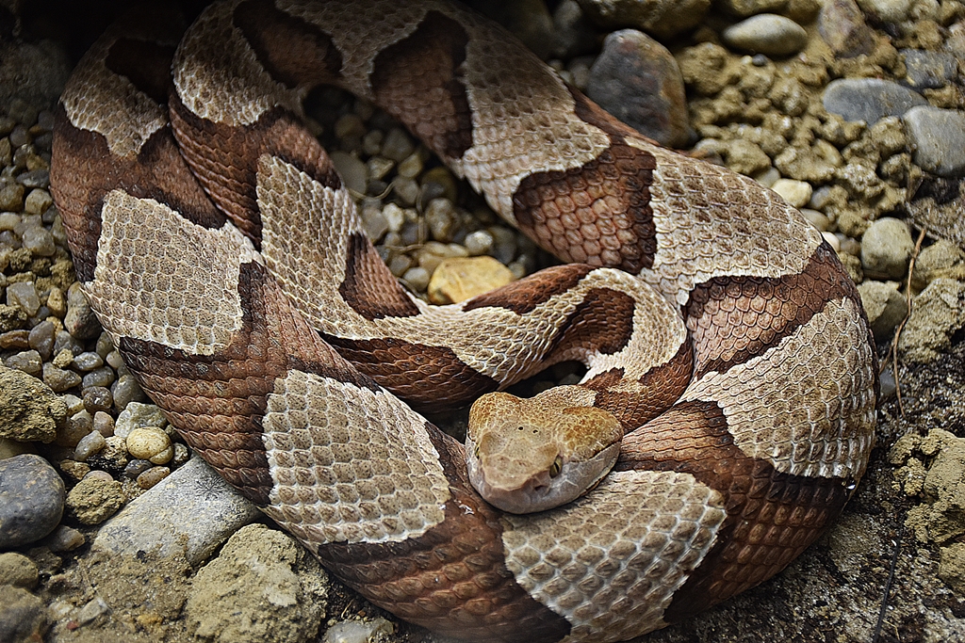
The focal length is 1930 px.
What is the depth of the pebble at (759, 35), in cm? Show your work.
Endpoints: (724, 29), (805, 45)
Real span ≈ 2.8 cm
Span in pixels = √((805 - 724)² + (45 - 29)²) = 83 px
Depth = focal length × real span / span in pixels = 1930 × 2.8 / 83 = 65.1 cm
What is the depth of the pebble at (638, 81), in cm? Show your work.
Endpoints: (590, 69), (691, 130)
Real span ≈ 3.3 cm
Span in pixels = √((691 - 590)² + (130 - 69)²) = 118 px
Depth = focal length × real span / span in pixels = 1930 × 3.3 / 118 = 54.0 cm
